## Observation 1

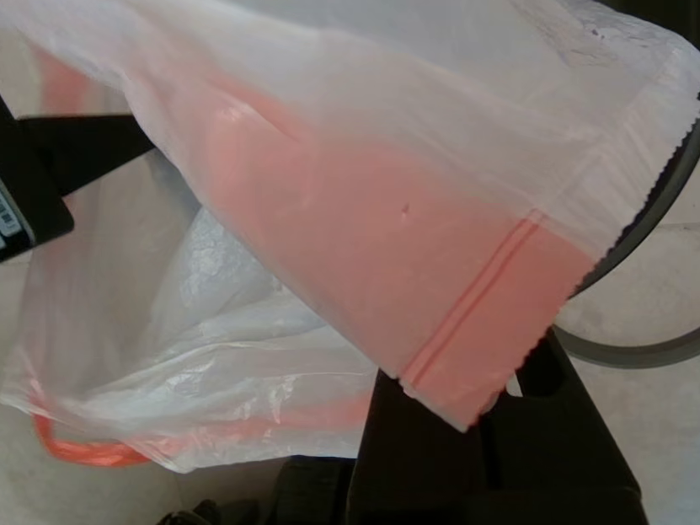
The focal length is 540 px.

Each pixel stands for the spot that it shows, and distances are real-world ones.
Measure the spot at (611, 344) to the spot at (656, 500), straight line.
about 192 mm

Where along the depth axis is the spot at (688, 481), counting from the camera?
about 527 mm

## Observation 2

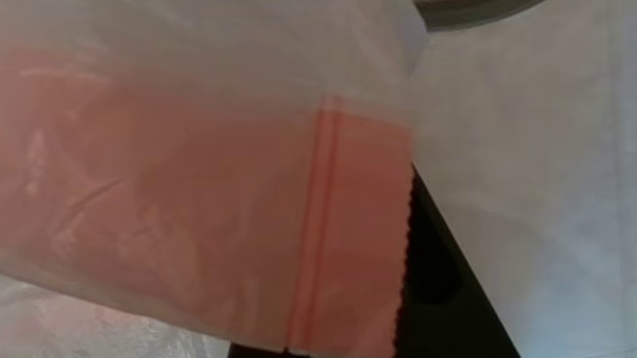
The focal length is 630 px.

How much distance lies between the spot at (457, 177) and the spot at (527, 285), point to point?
about 147 mm

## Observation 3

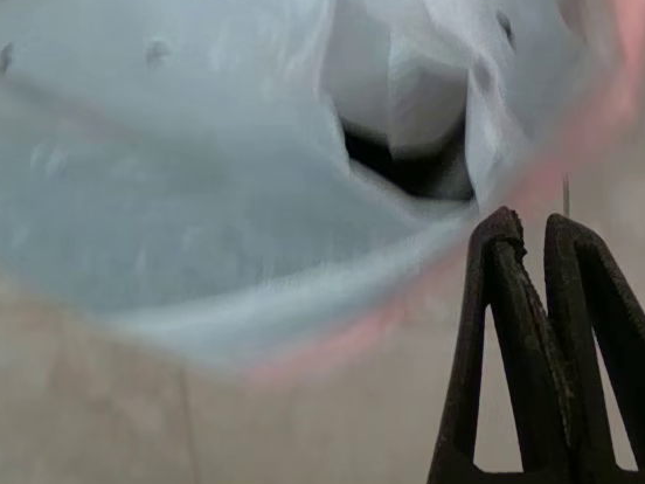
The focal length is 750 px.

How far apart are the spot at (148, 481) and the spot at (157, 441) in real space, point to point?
about 40 mm

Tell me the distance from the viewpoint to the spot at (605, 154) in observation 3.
about 427 mm

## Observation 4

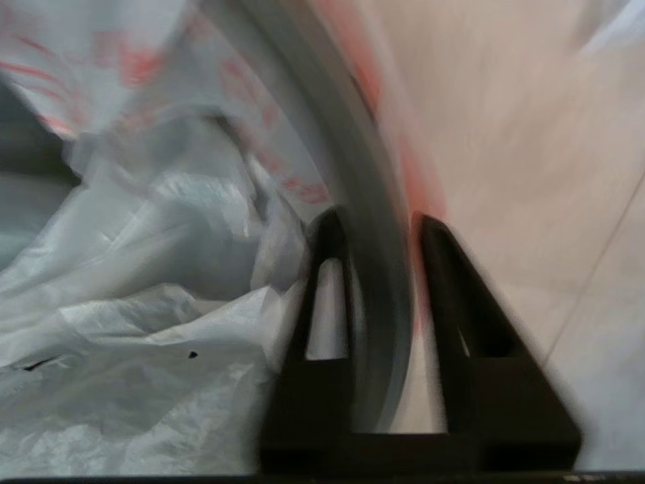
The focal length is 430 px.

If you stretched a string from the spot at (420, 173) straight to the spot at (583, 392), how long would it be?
about 338 mm

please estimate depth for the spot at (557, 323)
about 436 mm

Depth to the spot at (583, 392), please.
about 480 mm

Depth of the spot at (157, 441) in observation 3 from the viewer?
about 639 mm

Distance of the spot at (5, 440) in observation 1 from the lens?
about 727 mm

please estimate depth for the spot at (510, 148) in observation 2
about 490 mm

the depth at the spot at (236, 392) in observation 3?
about 591 mm

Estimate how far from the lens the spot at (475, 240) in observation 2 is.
about 551 mm

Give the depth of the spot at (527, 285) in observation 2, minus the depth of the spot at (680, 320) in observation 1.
106 mm

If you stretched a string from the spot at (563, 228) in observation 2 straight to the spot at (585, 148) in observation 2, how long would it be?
about 84 mm

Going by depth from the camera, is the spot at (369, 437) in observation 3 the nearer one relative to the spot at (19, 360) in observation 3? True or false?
true

